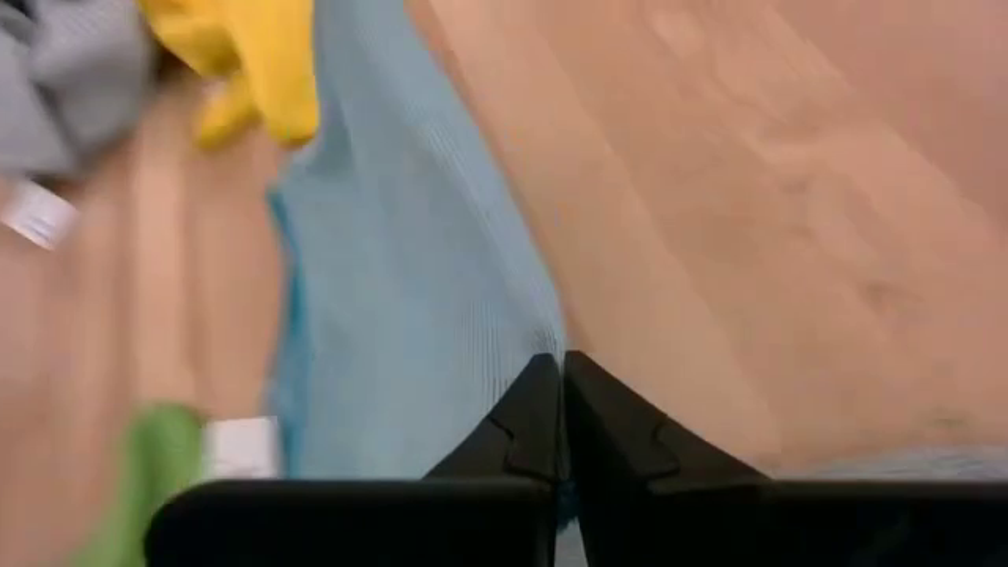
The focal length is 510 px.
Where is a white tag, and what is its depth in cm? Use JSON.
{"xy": [40, 214], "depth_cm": 36.5}
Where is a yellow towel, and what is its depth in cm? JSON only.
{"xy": [240, 40], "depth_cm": 29.5}
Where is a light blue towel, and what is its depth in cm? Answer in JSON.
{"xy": [426, 307], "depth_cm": 21.3}
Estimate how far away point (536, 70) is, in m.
0.27
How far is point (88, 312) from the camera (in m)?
0.31
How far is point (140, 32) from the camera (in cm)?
35.1
